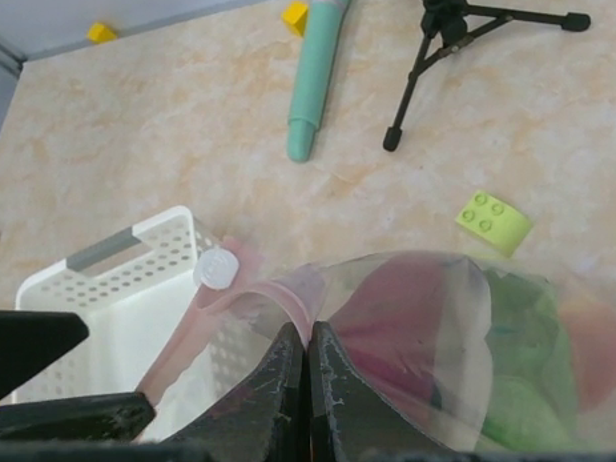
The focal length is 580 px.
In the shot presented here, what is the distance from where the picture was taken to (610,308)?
397 millimetres

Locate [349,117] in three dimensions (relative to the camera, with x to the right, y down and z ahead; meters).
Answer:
(0.041, -0.110, 0.568)

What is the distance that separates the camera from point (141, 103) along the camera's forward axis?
0.722m

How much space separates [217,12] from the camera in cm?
74.6

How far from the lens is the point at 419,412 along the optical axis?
7.59 inches

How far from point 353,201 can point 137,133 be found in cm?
31.5

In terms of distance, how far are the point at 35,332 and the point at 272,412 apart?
196mm

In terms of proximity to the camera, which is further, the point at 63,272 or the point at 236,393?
the point at 63,272

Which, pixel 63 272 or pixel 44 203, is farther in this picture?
pixel 44 203

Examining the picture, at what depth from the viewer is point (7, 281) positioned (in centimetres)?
70.7

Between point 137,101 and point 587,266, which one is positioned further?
point 137,101

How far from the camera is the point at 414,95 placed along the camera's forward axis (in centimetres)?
54.4

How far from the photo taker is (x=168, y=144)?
2.203 ft

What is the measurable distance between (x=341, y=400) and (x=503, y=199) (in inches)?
15.99

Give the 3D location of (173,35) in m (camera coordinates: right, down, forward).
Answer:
(-0.171, -0.249, 0.747)

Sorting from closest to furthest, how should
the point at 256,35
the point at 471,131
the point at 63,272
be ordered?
the point at 471,131, the point at 63,272, the point at 256,35

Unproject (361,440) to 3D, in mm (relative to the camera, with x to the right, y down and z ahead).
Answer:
(7, 28, 76)

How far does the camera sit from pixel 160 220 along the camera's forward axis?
1.662ft

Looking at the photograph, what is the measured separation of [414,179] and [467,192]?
50 millimetres

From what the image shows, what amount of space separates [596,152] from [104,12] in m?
0.667

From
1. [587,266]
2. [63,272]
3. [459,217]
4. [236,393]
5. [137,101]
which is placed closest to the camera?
[236,393]

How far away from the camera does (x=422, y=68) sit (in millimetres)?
515

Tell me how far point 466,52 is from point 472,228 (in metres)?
0.187
